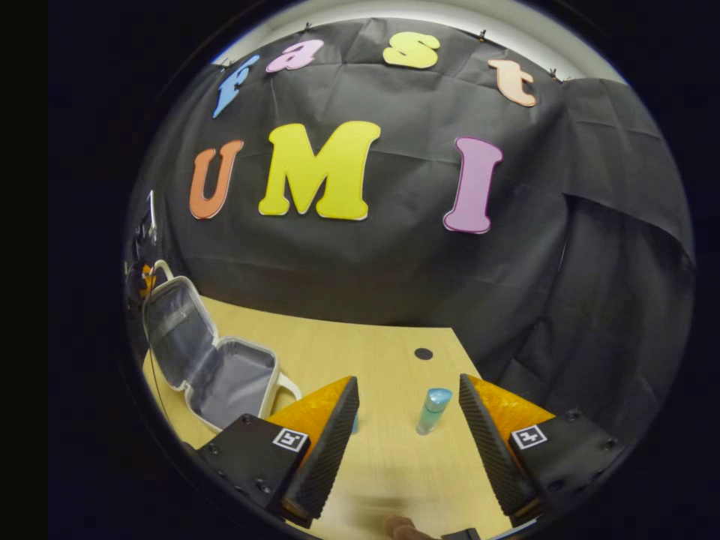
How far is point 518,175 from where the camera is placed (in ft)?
2.062

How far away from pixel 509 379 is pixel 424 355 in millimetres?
707

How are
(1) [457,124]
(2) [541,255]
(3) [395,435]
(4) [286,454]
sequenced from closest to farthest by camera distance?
(4) [286,454] < (3) [395,435] < (1) [457,124] < (2) [541,255]

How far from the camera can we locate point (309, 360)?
606 mm

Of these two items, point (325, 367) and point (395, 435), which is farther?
point (325, 367)

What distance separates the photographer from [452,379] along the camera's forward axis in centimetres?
57.1

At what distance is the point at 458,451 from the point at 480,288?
0.602 metres

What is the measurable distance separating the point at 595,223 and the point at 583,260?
0.174m

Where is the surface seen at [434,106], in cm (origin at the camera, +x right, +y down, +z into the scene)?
(18.8, -56.3, 56.3)

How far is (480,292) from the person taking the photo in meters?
0.774

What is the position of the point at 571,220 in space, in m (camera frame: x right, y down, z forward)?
(0.806, -0.256, 0.690)

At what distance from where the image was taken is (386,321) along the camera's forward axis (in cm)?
80.9

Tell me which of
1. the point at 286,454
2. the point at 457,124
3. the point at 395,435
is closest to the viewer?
the point at 286,454

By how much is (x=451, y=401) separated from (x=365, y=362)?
25.5 cm

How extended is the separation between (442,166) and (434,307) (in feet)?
1.672

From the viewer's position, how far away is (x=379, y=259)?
2.349 ft

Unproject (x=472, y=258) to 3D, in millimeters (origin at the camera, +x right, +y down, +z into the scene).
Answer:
(356, -49, 727)

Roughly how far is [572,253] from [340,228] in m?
0.870

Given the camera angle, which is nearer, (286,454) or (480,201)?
(286,454)

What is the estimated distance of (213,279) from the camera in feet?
2.579

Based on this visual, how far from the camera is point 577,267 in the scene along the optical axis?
2.221ft

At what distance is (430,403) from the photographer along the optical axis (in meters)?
0.325

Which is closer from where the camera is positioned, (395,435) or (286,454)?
(286,454)
